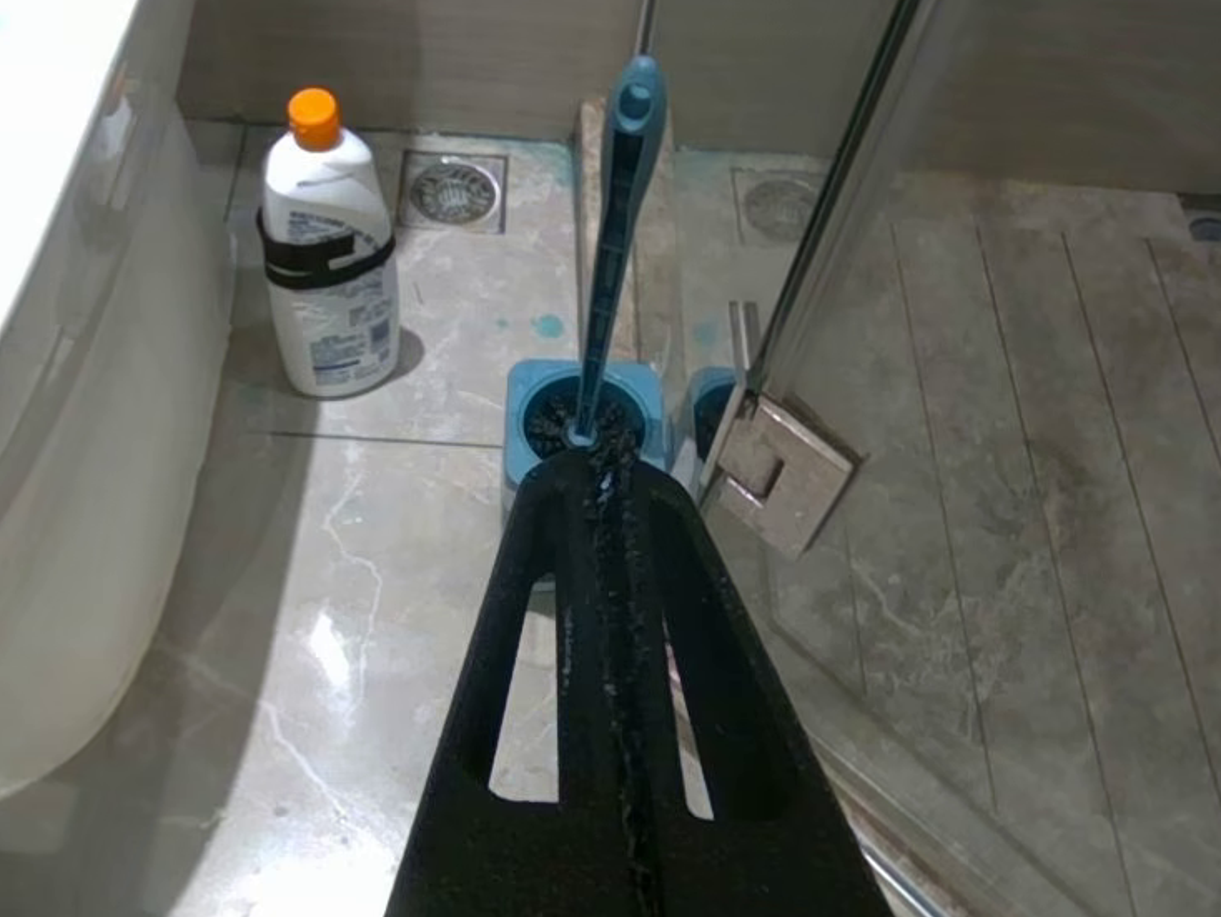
Prompt: 8.5 inches: is the cleaner wider than that? (Y/N)
Response: N

Prompt: Let me know the depth of the cleaner. Tell me briefly.
Response: Around 26.6 inches.

